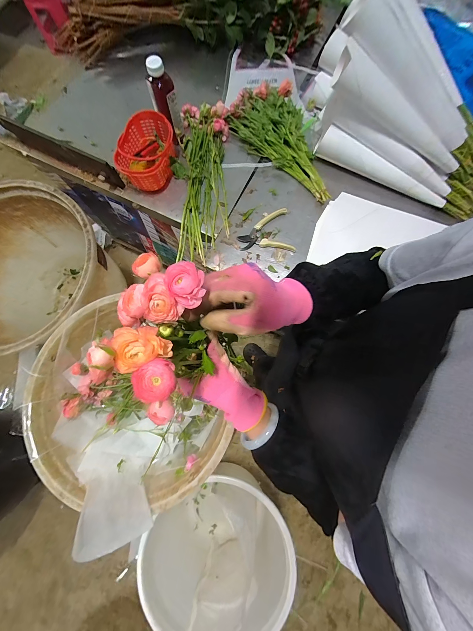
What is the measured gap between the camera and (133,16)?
2.794 feet

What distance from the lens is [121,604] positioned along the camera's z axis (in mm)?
1181

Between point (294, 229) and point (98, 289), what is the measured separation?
3.035ft

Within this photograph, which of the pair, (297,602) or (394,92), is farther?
(297,602)

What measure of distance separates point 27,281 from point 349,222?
1.74 metres

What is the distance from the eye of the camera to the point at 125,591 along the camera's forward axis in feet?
3.97

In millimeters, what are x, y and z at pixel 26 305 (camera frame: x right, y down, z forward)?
(-1239, -61, 1394)

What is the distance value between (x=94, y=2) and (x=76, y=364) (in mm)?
1332

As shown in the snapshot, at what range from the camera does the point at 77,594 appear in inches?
47.17

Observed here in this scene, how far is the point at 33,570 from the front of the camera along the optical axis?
1226 mm

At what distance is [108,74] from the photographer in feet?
2.98

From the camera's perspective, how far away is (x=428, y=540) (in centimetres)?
17.0

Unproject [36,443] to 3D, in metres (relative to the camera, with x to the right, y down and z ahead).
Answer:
(-0.683, 0.438, 0.809)

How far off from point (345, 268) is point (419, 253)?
0.08 metres

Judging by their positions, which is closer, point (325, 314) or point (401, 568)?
point (401, 568)

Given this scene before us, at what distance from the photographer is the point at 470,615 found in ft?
0.44

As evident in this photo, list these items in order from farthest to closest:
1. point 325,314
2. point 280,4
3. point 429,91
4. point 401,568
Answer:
point 280,4, point 429,91, point 325,314, point 401,568

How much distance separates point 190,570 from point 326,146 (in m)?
1.74

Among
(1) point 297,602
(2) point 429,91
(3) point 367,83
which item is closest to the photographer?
(3) point 367,83

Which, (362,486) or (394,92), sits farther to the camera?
(394,92)

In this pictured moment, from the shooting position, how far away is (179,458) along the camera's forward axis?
0.93 meters

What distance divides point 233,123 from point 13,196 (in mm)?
1051

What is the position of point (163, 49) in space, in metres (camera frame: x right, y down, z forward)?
(-0.306, -1.121, 0.997)
